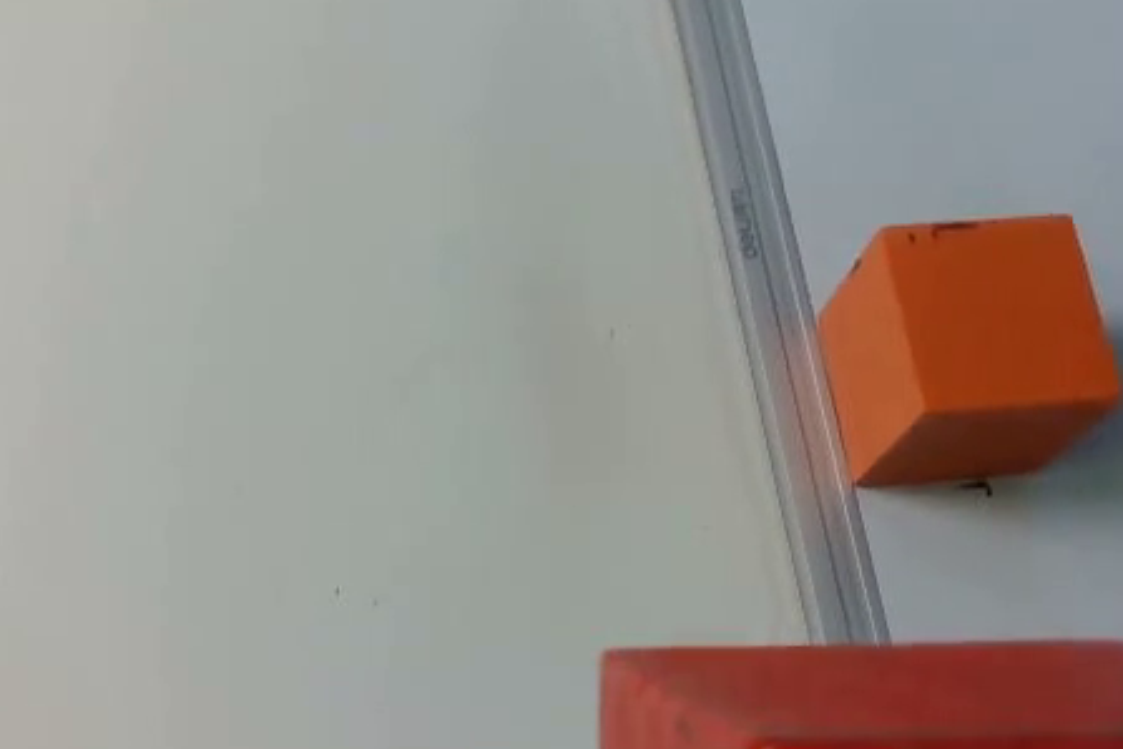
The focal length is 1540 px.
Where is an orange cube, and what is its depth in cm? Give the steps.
Pixel: (960, 333)
Edges: (827, 363), (1107, 335)
Apparent size = √((1107 − 827)² + (363 − 335)²) = 281 px
True size ≈ 7.0 cm
Distance = focal length × true size ÷ apparent size = 1540 × 7.0 ÷ 281 = 38.4 cm
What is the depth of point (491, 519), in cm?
40.7
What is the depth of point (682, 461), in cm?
41.8
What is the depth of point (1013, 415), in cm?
37.0
